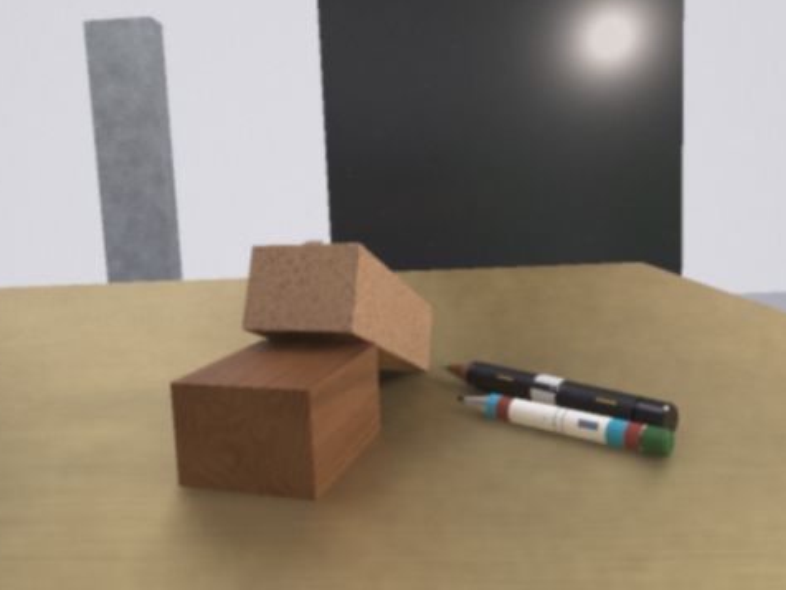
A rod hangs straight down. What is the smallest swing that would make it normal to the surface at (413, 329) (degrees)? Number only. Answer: 90
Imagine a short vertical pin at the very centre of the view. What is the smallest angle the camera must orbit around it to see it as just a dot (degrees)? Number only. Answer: 81
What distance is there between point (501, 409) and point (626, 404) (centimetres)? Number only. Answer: 5.1
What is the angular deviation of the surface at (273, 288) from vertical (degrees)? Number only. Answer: 22
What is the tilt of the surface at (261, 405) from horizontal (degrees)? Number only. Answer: 90
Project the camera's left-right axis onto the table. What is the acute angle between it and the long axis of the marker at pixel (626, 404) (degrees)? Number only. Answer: 49
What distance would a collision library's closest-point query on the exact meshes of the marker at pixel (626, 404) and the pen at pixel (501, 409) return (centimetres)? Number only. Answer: 0.8
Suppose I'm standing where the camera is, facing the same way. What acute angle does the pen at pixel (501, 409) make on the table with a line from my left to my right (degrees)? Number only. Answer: 42
